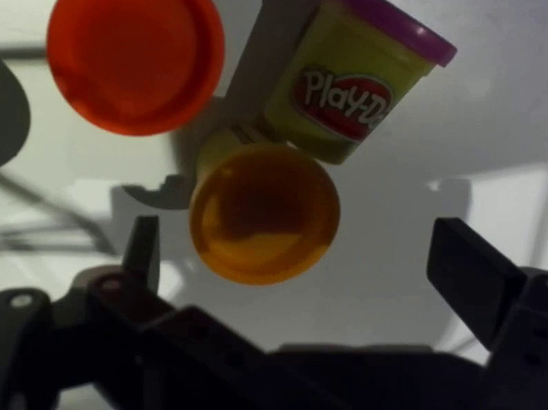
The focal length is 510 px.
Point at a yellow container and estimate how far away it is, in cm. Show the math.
Pixel: (264, 205)
Opposite edges: (197, 181), (328, 247)
Apparent size = √((328 - 197)² + (247 - 181)²) = 147 px
True size ≈ 5.2 cm
Depth = focal length · true size / apparent size = 510 · 5.2 / 147 = 18.0 cm
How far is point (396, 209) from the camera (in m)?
0.236
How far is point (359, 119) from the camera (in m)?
0.173
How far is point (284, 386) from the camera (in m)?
0.076
